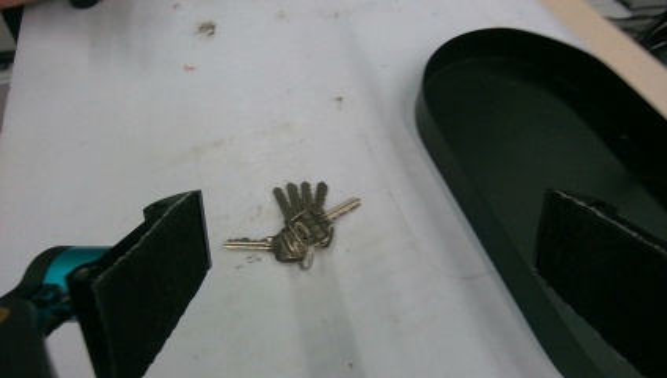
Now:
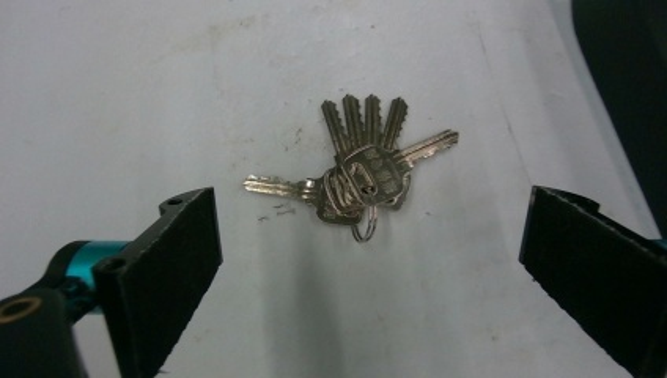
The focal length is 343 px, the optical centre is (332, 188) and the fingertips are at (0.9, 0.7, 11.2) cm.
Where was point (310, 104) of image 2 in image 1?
[265, 191]
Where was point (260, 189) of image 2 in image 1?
[235, 246]
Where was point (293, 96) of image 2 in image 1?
[253, 187]
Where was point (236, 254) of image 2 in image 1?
[221, 293]
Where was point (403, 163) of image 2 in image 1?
[327, 219]
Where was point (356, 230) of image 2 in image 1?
[301, 265]
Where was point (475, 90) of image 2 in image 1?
[367, 173]
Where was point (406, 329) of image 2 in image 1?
[342, 325]
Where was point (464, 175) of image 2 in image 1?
[366, 224]
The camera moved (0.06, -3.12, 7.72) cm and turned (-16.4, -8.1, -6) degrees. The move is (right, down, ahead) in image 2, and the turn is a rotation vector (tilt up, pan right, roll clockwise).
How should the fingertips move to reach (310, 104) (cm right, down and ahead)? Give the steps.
Match in image 1: (265, 191)
Lens distortion: small
With the camera's turn undone = (265, 191) rotated by (16.4, 8.1, 6) degrees = (318, 86)
Shift in y = 86 − 104 = -18 px
Pixels from centre = 86 − 188 = -102 px
Depth = (focal length × move down − pixels from centre × move ahead) / shift = (343 × (-3.12) − (-102) × 7.72) / (-18) = (-1070.16 − (-787.44)) / (-18) = -282.72 / (-18) = 15.7 cm
Right of the camera = (x − centre x) × depth / focal length = (310 − 332) × 15.7 / 343 = -1.0 cm
Down from the camera = (y − centre y) × depth / focal length = (104 − 188) × 15.7 / 343 = -3.8 cm
Offset = (right, down, depth) − fingertips = (-1.0, -3.8, 15.7) − (0.9, 0.7, 11.2) = (-1.9, -4.5, 4.5) cm
Between the fingers? no
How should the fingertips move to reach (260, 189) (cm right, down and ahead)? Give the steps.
Match in image 1: (235, 246)
Lens distortion: small
With the camera's turn undone = (235, 246) rotated by (16.4, 8.1, 6) degrees = (286, 139)
Shift in y = 139 − 189 = -50 px
Pixels from centre = 139 − 188 = -49 px
Depth = (focal length × move down − pixels from centre × move ahead) / shift = (343 × (-3.12) − (-49) × 7.72) / (-50) = (-1070.16 − (-378.28)) / (-50) = -691.88 / (-50) = 13.8 cm
Right of the camera = (x − centre x) × depth / focal length = (260 − 332) × 13.8 / 343 = -2.9 cm
Down from the camera = (y − centre y) × depth / focal length = (189 − 188) × 13.8 / 343 = 0.0 cm
Offset = (right, down, depth) − fingertips = (-2.9, 0.0, 13.8) − (0.9, 0.7, 11.2) = (-3.8, -0.7, 2.6) cm
Between the fingers? no
